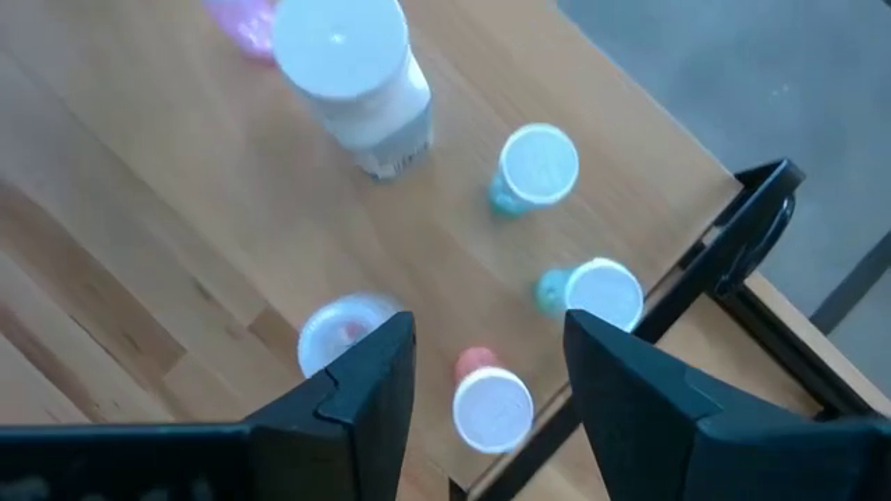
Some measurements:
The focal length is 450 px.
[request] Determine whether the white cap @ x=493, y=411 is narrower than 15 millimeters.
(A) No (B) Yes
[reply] (A)
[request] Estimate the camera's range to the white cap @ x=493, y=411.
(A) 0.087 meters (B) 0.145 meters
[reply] (B)
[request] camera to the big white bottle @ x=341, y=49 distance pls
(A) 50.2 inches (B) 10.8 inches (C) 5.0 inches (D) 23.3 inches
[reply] (C)
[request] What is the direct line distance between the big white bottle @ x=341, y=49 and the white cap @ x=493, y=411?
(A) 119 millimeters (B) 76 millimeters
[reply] (A)
